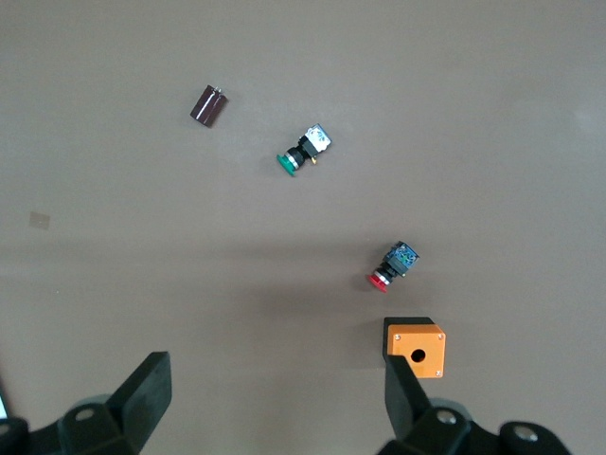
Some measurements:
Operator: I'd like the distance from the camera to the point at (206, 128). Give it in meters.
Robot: Maybe 0.545 m.
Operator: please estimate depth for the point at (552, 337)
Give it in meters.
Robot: Its depth is about 0.602 m.
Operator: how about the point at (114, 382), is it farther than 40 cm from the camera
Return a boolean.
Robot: true
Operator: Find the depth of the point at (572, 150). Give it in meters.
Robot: 0.557 m from the camera.
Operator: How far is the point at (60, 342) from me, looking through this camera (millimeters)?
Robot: 593 mm or so.
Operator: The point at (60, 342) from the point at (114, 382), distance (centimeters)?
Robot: Close to 10.9 cm.
